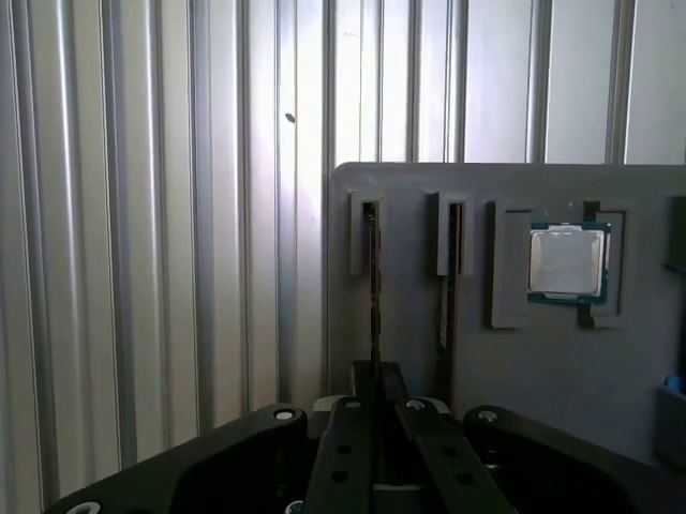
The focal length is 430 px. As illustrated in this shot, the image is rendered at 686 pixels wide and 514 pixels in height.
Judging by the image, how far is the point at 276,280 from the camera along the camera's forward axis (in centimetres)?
20.4

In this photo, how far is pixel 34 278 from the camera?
0.659 feet

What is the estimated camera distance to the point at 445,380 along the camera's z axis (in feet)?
0.637

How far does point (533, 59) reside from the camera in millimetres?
196

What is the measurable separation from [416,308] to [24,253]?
0.188m

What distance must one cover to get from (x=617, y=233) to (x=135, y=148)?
8.81 inches

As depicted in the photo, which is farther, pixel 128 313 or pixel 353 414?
pixel 128 313

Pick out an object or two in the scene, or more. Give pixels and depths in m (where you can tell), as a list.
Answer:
- ram [373,272]
- grey tray [516,364]: 0.201 m
- table [161,213]: 0.200 m

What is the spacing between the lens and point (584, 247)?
0.187 meters

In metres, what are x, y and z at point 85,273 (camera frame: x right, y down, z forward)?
(-0.124, 0.006, 0.201)

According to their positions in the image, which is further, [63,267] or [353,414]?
[63,267]

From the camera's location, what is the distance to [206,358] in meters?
0.206

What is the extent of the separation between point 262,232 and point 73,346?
108mm

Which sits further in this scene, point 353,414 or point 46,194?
point 46,194

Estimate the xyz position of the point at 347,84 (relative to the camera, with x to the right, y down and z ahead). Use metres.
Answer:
(0.002, -0.083, 0.196)

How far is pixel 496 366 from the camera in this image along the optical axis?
201 millimetres

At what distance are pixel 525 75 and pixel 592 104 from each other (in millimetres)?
35

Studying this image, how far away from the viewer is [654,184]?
194 mm
